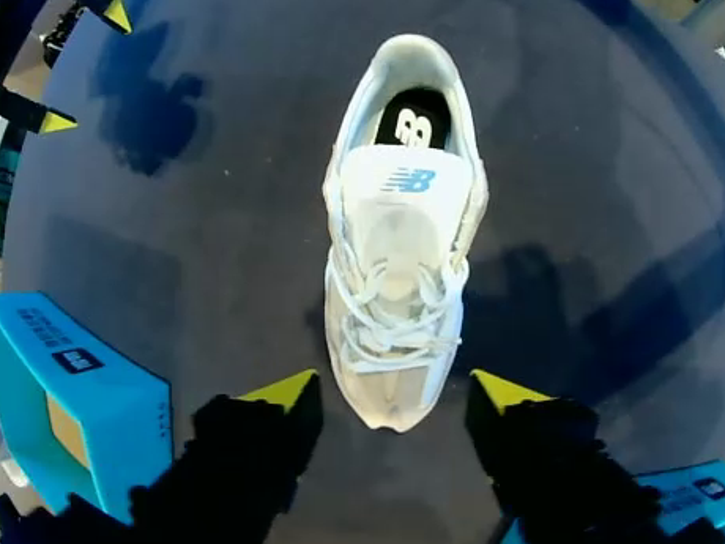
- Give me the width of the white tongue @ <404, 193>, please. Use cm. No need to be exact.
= 6
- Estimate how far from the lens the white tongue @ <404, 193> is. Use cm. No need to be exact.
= 18
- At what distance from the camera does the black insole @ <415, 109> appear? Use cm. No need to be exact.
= 23
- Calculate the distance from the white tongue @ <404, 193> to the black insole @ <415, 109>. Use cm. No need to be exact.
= 9
